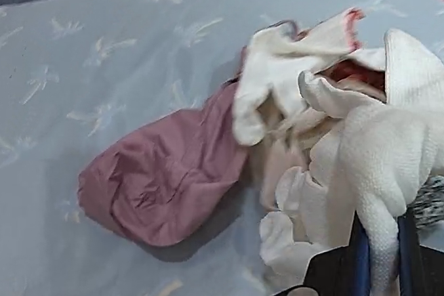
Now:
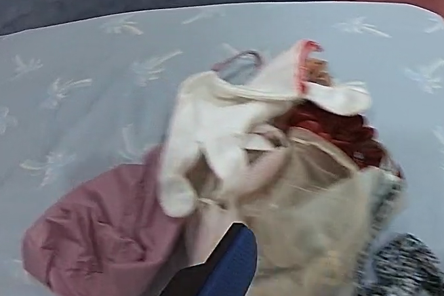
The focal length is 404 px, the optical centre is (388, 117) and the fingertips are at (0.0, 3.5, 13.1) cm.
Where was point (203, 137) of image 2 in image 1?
[271, 80]
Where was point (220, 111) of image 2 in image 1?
[280, 62]
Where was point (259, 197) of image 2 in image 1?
[314, 134]
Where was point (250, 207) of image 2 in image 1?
[307, 141]
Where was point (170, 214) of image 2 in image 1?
[241, 143]
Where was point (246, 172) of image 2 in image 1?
[305, 112]
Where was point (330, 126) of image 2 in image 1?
[370, 80]
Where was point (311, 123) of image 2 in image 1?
[355, 76]
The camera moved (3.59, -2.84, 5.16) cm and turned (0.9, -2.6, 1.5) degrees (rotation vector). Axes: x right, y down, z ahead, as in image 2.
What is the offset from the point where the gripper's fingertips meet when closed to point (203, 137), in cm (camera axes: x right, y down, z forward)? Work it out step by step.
Match in image 1: (271, 80)
Lens distortion: too large to triangulate
Depth by eye ≈ 20.0 cm
Right of the camera ≈ -9.9 cm
Down from the camera ≈ 1.1 cm
Offset = (right, down, depth) − fingertips = (-9.9, 1.1, 20.0) − (0.0, 3.5, 13.1) = (-9.9, -2.4, 6.9) cm
Would closing now pinch that exact spot? no
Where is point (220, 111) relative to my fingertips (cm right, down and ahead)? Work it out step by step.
Match in image 1: (280, 62)
Lens distortion: too large to triangulate
Depth by eye ≈ 21.3 cm
Right of the camera ≈ -9.4 cm
Down from the camera ≈ -0.3 cm
Offset = (right, down, depth) − fingertips = (-9.4, -0.3, 21.3) − (0.0, 3.5, 13.1) = (-9.4, -3.8, 8.2) cm
Would closing now pinch that exact spot? no
